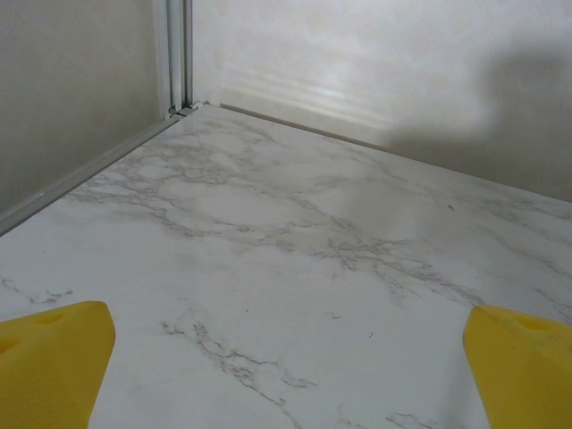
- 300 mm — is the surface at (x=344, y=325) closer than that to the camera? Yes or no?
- yes
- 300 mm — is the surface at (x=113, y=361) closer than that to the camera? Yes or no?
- yes
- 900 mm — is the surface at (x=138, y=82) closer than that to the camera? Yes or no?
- yes
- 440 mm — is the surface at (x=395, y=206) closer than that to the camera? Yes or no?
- yes
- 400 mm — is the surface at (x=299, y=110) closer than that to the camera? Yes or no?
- no
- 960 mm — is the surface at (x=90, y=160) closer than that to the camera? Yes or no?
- yes
